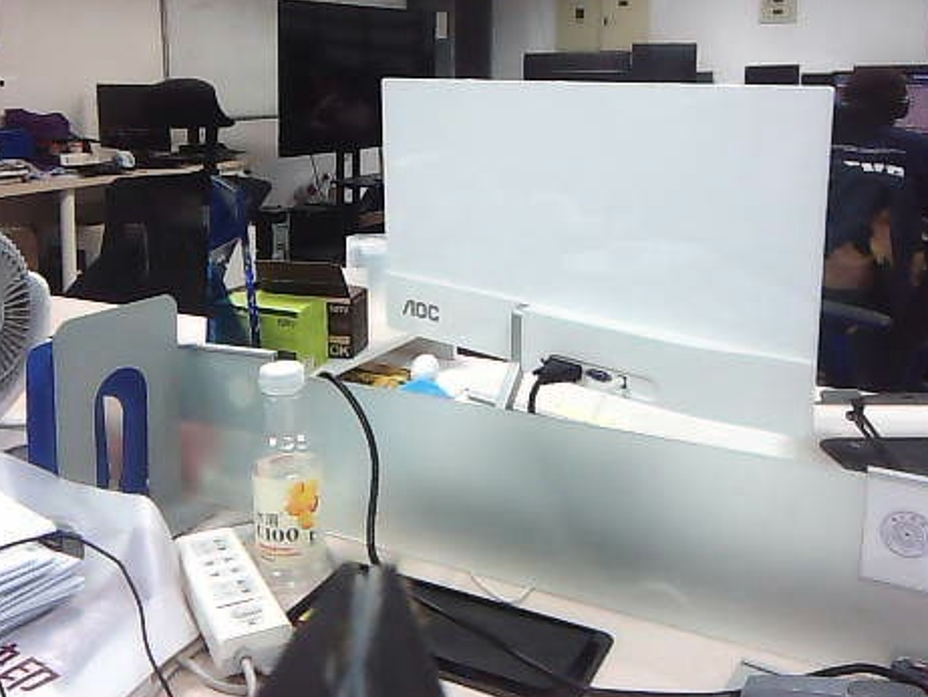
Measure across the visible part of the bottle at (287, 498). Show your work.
Real size ≈ 20.5 cm
Opposite edges: (278, 361), (294, 588)
Apparent size = sqrt((294 - 278)^2 + (588 - 361)^2) = 228 px
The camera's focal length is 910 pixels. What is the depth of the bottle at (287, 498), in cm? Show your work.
Distance from the camera = focal length * real size / apparent size = 910 * 20.5 / 228 = 81.8 cm
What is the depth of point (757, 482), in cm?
73.4
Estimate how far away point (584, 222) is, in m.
0.954
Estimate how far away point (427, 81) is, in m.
1.070
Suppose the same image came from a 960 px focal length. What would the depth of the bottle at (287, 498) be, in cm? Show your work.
Distance from the camera = focal length * real size / apparent size = 960 * 20.5 / 228 = 86.3 cm
